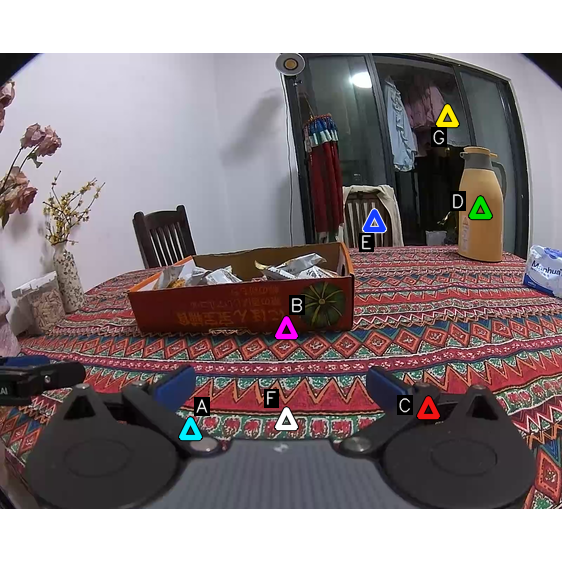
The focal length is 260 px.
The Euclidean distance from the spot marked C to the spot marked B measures 26.0 cm.
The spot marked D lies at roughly 48.6 cm from the camera.
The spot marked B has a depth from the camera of 32.7 cm.
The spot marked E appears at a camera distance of 159.3 cm.
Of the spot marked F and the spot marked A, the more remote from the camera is the spot marked F.
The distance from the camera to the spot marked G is 181.9 cm.
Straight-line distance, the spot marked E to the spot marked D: 115.9 cm.
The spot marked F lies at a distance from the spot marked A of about 15.0 cm.
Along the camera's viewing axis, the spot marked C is 7.1 cm out.
